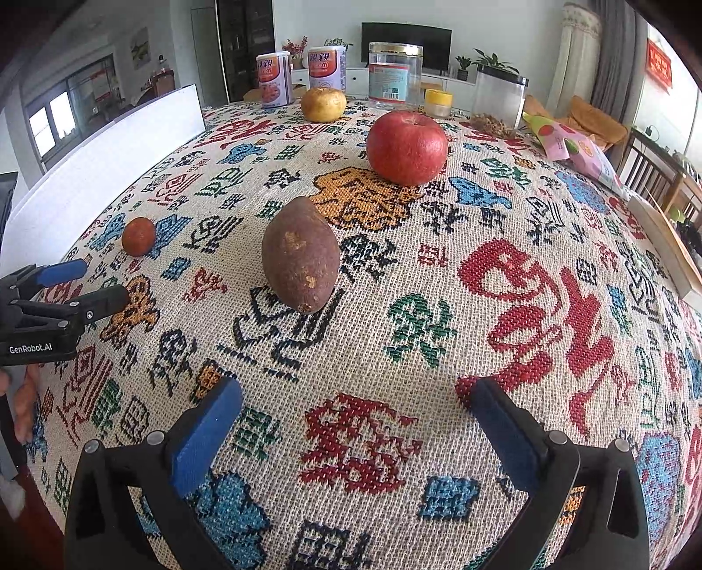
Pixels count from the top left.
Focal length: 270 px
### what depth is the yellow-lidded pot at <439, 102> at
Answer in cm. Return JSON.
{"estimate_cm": 32.4}

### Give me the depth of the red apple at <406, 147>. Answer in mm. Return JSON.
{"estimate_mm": 166}

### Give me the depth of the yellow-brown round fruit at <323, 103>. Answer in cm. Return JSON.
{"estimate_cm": 28.0}

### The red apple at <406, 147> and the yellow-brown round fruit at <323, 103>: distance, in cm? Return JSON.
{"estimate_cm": 20.3}

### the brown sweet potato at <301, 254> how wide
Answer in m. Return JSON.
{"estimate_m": 0.036}

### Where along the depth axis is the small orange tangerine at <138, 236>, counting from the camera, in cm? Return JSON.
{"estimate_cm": 14.6}

